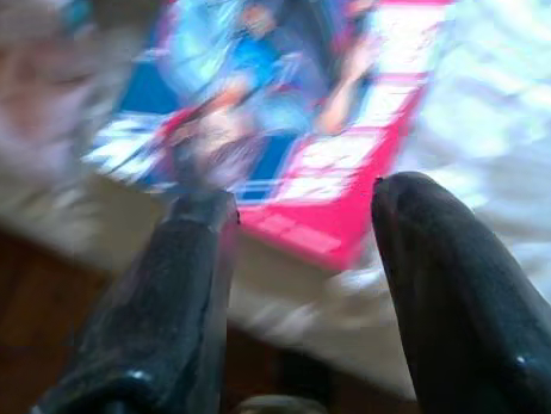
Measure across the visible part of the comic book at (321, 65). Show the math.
Actual size ≈ 14.3 cm
Edges: (168, 1), (416, 105)
Size in pixels = √((416 − 168)² + (105 − 1)²) = 269 px
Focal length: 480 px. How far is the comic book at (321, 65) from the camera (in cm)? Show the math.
Depth = focal length × actual size ÷ size in pixels = 480 × 14.3 ÷ 269 = 25.5 cm
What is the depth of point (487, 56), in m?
0.266
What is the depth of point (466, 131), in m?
0.259
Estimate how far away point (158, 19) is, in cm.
25.4
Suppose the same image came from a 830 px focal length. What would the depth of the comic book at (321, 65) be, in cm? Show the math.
Depth = focal length × actual size ÷ size in pixels = 830 × 14.3 ÷ 269 = 44.1 cm
